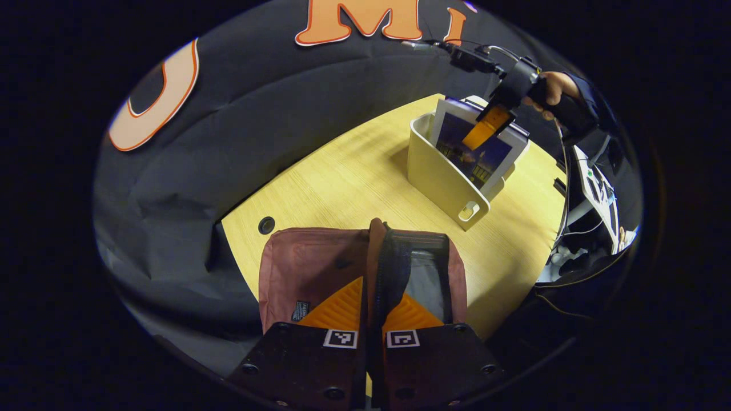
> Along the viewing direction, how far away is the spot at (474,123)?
About 8.6 in.
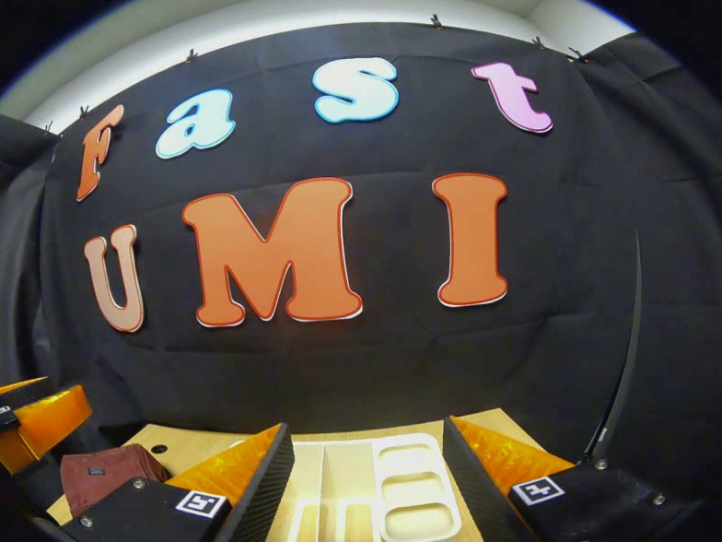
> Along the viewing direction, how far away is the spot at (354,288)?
About 22.9 in.
